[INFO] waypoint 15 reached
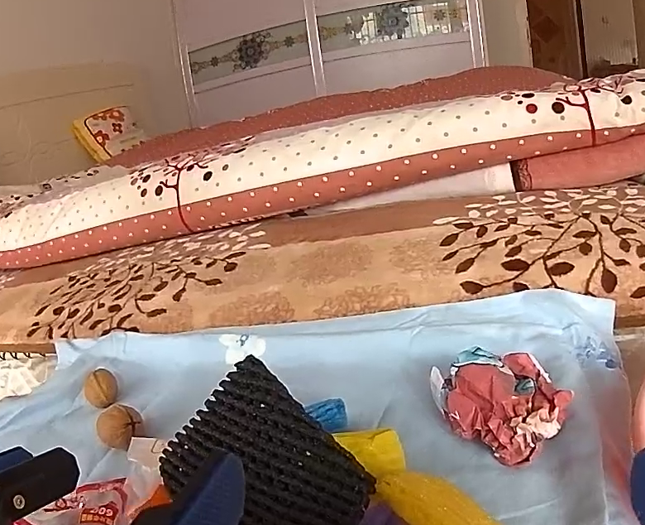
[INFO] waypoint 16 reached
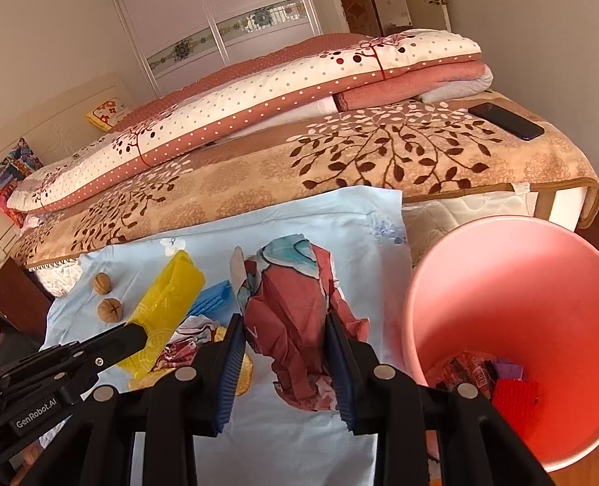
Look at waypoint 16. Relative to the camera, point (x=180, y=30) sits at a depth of one hundred ninety-one centimetres.
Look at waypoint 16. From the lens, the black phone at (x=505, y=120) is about thirty-seven centimetres away.
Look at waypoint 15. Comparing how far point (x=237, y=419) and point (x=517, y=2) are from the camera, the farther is point (x=517, y=2).
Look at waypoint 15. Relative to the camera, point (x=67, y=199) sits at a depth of ninety-one centimetres.
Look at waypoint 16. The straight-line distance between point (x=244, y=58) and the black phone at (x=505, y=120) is two hundred forty-four centimetres.
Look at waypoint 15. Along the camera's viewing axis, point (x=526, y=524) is twenty-one centimetres out.
